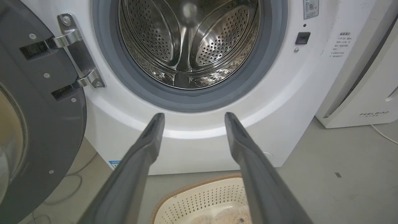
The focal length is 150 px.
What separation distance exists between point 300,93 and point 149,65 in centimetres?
38.1

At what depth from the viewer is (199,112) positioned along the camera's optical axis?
39.3cm

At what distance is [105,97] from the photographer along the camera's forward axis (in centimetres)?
35.0

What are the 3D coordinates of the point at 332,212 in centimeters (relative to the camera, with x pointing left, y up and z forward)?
(-43.9, -33.8, 46.3)

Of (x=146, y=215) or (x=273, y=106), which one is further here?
(x=146, y=215)

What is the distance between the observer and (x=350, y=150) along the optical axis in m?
0.623

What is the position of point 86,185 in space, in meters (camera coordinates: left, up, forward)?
(0.428, -0.299, 0.578)

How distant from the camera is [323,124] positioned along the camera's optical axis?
2.345ft

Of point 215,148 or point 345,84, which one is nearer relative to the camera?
point 215,148

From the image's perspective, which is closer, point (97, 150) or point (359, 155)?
point (97, 150)

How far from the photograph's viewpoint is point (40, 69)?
22.2 centimetres

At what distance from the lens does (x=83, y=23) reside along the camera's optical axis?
0.832 feet

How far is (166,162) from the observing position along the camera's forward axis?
1.660ft

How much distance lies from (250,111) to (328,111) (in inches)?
21.74

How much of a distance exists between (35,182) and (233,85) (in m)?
0.451

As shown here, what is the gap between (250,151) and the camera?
7.2cm

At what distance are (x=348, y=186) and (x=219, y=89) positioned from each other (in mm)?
604
